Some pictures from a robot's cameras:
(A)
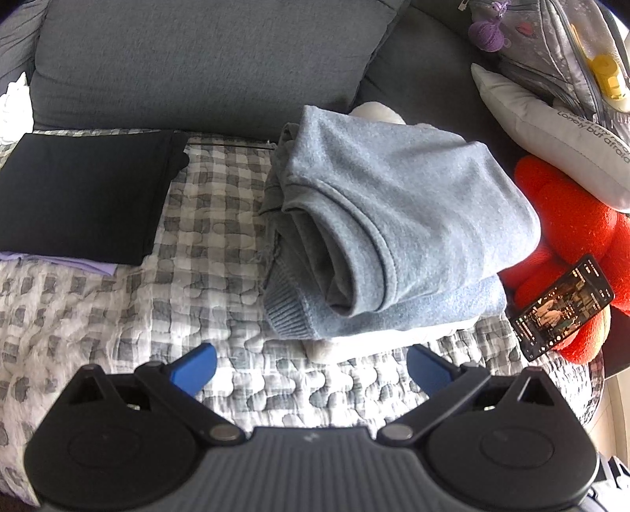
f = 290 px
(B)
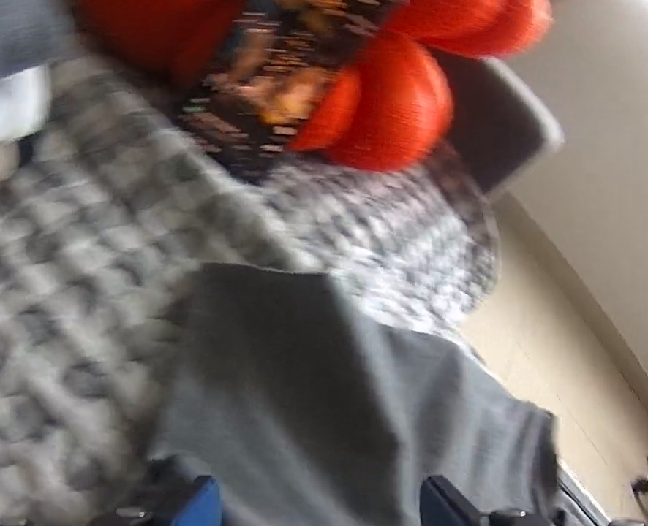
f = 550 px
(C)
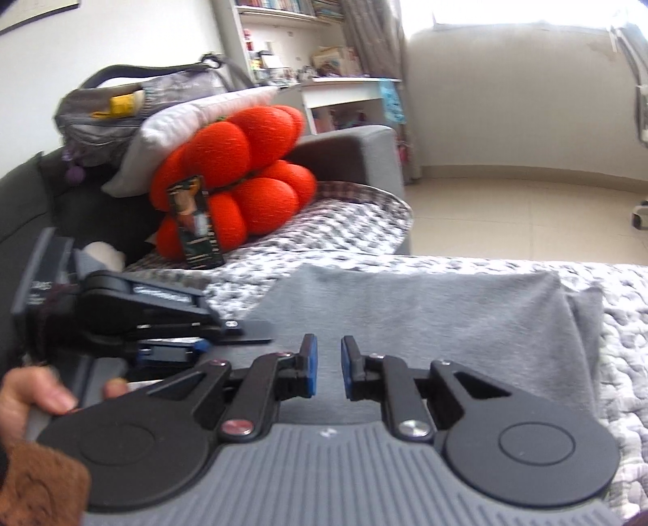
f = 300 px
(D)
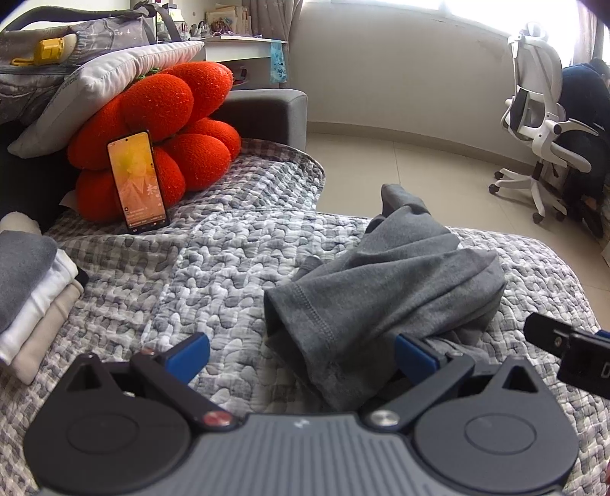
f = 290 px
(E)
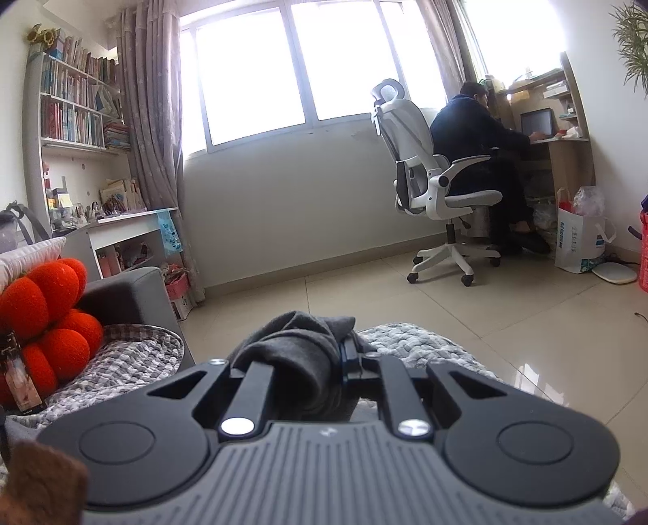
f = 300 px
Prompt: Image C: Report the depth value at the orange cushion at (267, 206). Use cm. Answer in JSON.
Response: {"result_cm": 51.3}

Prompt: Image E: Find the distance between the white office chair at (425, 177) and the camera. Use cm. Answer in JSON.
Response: {"result_cm": 140.5}

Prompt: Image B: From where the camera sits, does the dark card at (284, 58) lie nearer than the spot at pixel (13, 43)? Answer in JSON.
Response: {"result": false}

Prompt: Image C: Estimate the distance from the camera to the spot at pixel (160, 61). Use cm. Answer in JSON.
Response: {"result_cm": 83.8}

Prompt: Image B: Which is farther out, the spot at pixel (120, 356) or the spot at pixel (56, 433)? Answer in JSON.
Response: {"result": "spot at pixel (120, 356)"}

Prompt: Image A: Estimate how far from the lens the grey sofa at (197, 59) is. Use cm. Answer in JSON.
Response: {"result_cm": 27.3}

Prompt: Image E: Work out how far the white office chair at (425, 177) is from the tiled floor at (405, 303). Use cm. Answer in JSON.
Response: {"result_cm": 63.2}

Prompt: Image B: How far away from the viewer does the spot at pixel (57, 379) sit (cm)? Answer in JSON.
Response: {"result_cm": 19.3}

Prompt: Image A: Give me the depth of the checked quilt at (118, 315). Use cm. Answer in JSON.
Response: {"result_cm": 20.3}

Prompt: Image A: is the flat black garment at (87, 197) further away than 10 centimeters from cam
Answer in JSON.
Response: {"result": true}

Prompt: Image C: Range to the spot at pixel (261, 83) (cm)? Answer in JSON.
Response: {"result_cm": 115.9}

